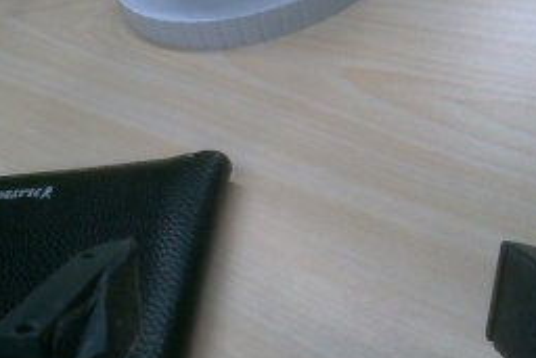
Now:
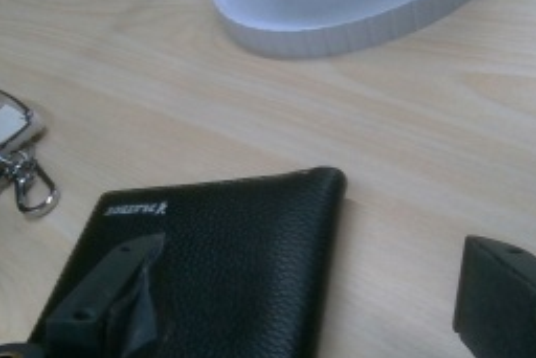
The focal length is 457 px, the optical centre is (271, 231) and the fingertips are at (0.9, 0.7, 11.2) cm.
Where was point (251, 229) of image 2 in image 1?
[134, 210]
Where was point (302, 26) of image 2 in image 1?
[198, 18]
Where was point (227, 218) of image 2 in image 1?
[111, 201]
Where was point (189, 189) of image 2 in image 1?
[76, 174]
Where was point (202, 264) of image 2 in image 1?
[83, 245]
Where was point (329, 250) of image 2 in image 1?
[209, 228]
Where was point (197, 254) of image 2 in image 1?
[80, 235]
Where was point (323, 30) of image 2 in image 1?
[218, 23]
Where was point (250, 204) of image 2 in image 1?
[134, 186]
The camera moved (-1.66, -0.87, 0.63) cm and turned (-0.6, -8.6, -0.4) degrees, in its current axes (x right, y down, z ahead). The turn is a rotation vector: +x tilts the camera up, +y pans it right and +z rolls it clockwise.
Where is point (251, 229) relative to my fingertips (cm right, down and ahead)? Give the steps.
In image 1: (134, 210)
Lens distortion: small
Corrected for the turn = (134, 210) rotated by (0.6, 8.6, 0.4) degrees = (206, 205)
Parallax in x = 206 - 251 = -45 px
Pixels from centre = 206 - 271 = -65 px
Depth = (focal length × move right - pixels from centre × move ahead) / parallax = (457 × (-1.66) - (-65) × 0.63) / (-45) = (-758.62 - (-40.95)) / (-45) = -717.67 / (-45) = 15.9 cm
Right of the camera = (x - centre x) × depth / focal length = (251 - 271) × 15.9 / 457 = -0.7 cm
Down from the camera = (y - centre y) × depth / focal length = (229 - 231) × 15.9 / 457 = -0.1 cm
From the fingertips = (right, down, depth) - fingertips = (-0.7, -0.1, 15.9) - (0.9, 0.7, 11.2) = (-1.6, -0.8, 4.7) cm
Is that point where the fingertips would close? no
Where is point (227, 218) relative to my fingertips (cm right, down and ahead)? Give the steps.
In image 1: (111, 201)
Lens distortion: small
Corrected for the turn = (111, 201) rotated by (0.6, 8.6, 0.4) degrees = (185, 197)
Parallax in x = 185 - 227 = -42 px
Pixels from centre = 185 - 271 = -86 px
Depth = (focal length × move right - pixels from centre × move ahead) / parallax = (457 × (-1.66) - (-86) × 0.63) / (-42) = (-758.62 - (-54.18)) / (-42) = -704.44 / (-42) = 16.8 cm
Right of the camera = (x - centre x) × depth / focal length = (227 - 271) × 16.8 / 457 = -1.6 cm
Down from the camera = (y - centre y) × depth / focal length = (218 - 231) × 16.8 / 457 = -0.5 cm
From the fingertips = (right, down, depth) - fingertips = (-1.6, -0.5, 16.8) - (0.9, 0.7, 11.2) = (-2.5, -1.2, 5.6) cm
Is that point where the fingertips would close? no
